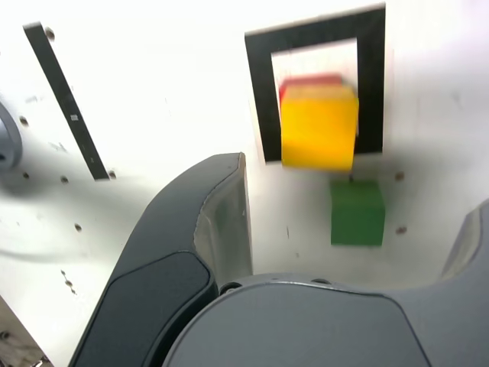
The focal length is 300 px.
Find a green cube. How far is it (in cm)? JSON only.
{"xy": [357, 213], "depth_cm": 22.9}
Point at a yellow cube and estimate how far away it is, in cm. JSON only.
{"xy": [318, 127], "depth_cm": 16.3}
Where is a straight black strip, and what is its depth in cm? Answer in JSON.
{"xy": [66, 100], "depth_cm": 28.1}
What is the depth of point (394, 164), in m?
0.245
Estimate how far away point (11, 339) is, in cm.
216.8
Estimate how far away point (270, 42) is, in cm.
22.1
